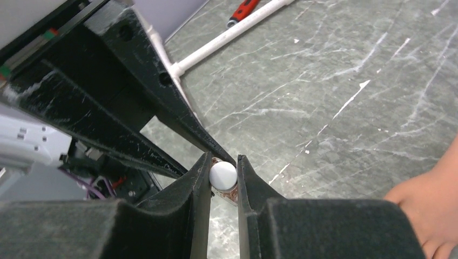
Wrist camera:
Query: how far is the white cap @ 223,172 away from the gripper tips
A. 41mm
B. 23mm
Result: A
